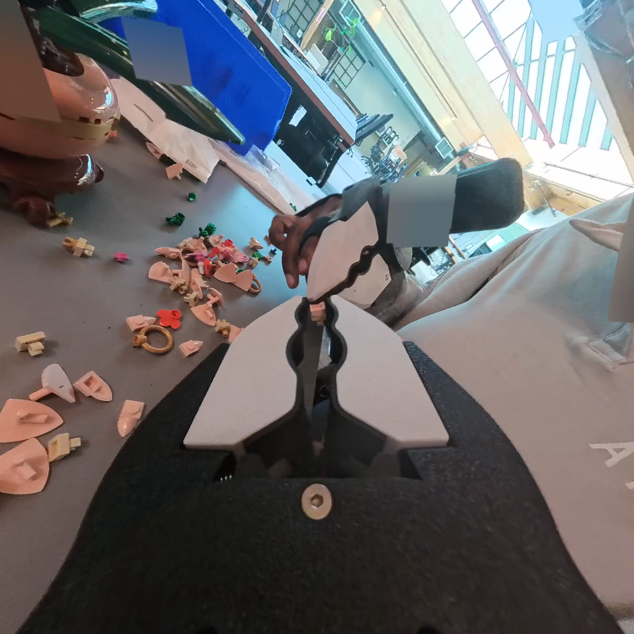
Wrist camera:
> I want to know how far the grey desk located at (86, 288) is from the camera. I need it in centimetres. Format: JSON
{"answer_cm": 14.8}
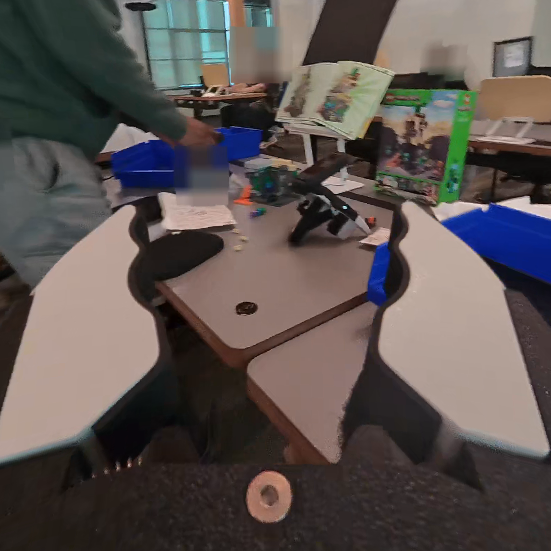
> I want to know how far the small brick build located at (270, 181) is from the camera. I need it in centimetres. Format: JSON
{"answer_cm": 99.0}
